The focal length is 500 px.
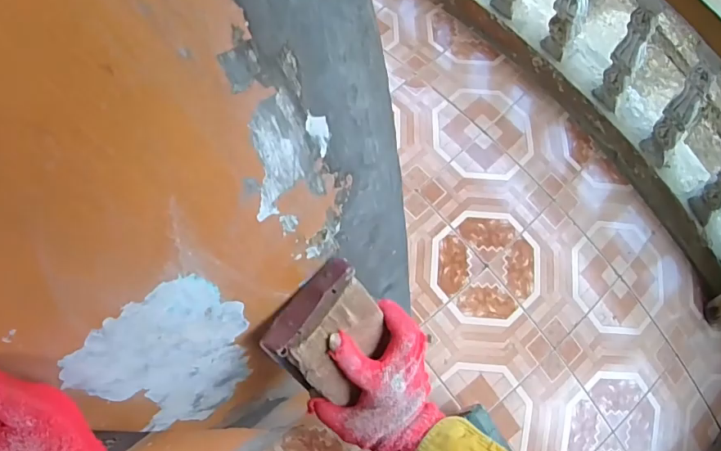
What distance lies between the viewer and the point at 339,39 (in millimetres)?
230

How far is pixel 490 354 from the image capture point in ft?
4.295

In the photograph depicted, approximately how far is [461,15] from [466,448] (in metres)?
1.613

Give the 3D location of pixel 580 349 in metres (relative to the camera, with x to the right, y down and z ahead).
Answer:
(0.648, 0.317, 1.301)

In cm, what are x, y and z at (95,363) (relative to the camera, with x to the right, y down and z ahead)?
(-16.0, 8.6, 26.9)

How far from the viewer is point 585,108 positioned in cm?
145.4

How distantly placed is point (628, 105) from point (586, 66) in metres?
0.179

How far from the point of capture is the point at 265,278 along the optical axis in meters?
0.358

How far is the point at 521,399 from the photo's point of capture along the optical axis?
1252 mm

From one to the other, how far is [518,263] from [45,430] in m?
1.336

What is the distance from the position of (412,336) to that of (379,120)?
20.6 cm

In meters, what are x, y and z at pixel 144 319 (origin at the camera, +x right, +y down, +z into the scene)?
(-0.127, 0.056, 0.275)

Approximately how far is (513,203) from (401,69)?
566mm

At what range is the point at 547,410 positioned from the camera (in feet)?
4.078

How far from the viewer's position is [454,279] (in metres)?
1.382

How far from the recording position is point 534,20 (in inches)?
62.12

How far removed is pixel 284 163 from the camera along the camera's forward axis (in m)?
0.273

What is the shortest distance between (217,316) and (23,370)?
0.150m
